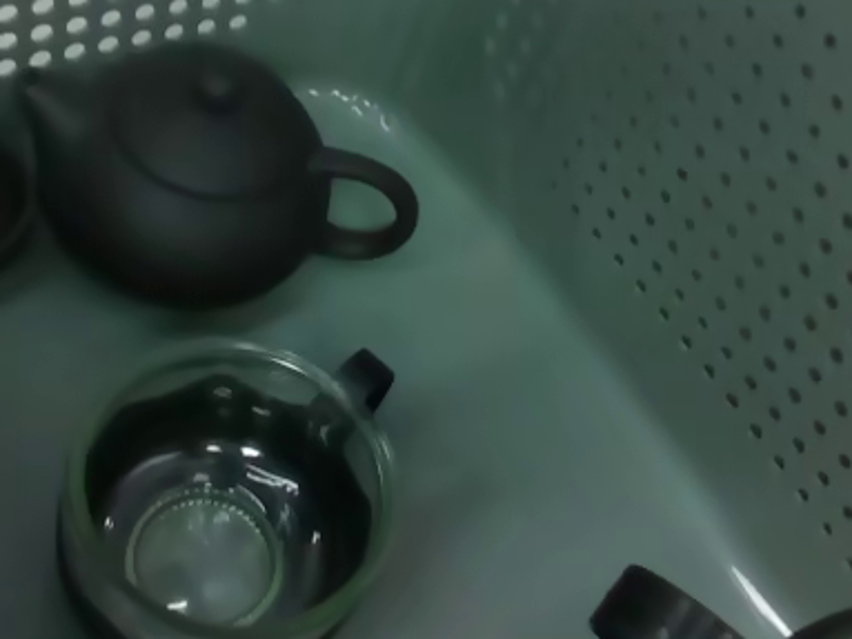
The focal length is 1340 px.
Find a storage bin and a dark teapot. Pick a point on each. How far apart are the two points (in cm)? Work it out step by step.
Storage bin: at (728, 319), depth ~ 36.6 cm
Dark teapot: at (190, 172), depth ~ 35.4 cm
Gap across the image ~ 14.9 cm
Depth gap = 36.6 - 35.4 = 1.2 cm
Straight-line distance = sqrt(gap across the image**2 + depth gap**2) = sqrt(14.9**2 + 1.2**2) = 14.9 cm
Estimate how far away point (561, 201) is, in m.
0.41
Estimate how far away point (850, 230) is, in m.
0.32
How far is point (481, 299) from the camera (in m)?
0.42
